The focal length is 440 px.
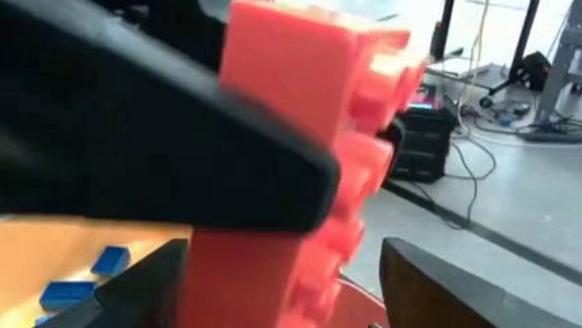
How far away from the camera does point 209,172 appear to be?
59 mm

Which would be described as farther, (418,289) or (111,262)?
(111,262)

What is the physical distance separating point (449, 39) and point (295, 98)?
3.709 metres

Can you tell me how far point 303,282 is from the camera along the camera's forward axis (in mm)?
73

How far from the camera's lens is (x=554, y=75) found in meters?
2.751

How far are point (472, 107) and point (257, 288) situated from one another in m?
3.120

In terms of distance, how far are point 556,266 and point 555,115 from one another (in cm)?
138.6

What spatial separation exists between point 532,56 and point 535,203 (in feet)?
4.341

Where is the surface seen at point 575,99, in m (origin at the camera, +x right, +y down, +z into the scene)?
(1.782, -0.401, 3.008)

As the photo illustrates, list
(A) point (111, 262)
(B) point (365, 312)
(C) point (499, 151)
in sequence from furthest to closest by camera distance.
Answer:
(C) point (499, 151) > (A) point (111, 262) > (B) point (365, 312)

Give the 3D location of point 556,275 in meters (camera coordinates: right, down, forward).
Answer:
(1.004, 0.430, 1.771)

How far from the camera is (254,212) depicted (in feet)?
0.195

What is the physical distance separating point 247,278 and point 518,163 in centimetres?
268.3

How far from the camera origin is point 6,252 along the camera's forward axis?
0.477m

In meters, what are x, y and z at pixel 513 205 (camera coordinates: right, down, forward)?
(1.023, 0.197, 2.159)

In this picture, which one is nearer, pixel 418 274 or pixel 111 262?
pixel 418 274

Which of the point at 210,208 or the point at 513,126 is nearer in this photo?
the point at 210,208

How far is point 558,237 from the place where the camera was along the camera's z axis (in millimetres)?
1965

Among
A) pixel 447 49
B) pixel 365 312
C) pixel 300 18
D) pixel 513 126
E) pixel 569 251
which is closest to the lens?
pixel 300 18

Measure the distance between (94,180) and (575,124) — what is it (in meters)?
3.210

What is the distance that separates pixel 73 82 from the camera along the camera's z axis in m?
0.058

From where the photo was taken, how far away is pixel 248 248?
70 millimetres

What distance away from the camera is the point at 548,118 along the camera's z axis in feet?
9.278
